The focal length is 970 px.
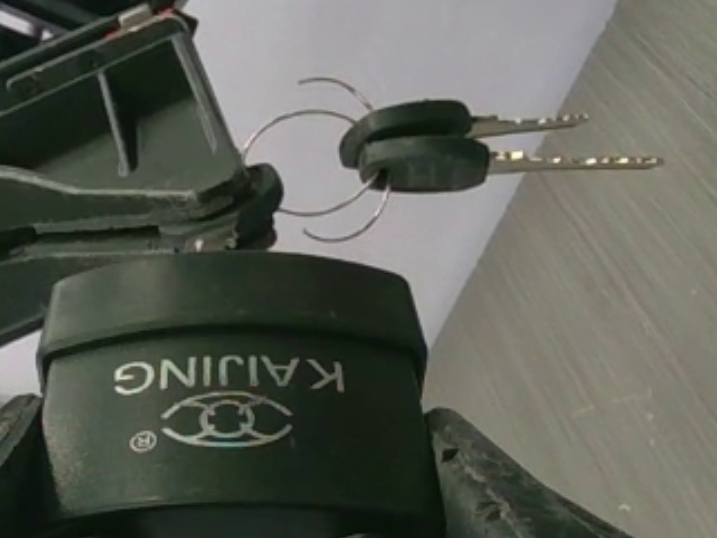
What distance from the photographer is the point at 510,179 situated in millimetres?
968

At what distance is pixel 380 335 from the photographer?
13.9 cm

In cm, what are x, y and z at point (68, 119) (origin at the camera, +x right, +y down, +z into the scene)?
(-7.6, -3.9, 24.7)

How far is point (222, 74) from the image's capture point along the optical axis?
0.846 m

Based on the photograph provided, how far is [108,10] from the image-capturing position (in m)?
0.330

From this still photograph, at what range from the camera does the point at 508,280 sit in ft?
3.106

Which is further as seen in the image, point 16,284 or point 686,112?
point 686,112

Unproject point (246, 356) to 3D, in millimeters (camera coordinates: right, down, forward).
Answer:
(-15, 12, 130)

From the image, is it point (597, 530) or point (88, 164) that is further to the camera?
point (88, 164)

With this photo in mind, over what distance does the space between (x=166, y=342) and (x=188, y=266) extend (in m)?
0.012

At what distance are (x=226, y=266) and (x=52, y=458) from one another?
36mm

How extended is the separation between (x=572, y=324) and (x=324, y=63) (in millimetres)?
309

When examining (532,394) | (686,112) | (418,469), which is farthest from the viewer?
(532,394)

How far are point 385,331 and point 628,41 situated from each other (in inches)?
29.57

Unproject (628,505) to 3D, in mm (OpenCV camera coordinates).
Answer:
(199, 178, 742)

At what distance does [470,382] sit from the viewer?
0.981 meters

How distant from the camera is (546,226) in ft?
2.962

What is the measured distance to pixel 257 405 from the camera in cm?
12.4

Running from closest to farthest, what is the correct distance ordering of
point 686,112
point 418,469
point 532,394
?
point 418,469
point 686,112
point 532,394

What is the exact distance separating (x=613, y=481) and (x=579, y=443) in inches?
2.08

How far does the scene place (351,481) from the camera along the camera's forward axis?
0.119 m

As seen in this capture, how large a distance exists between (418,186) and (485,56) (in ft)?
2.278
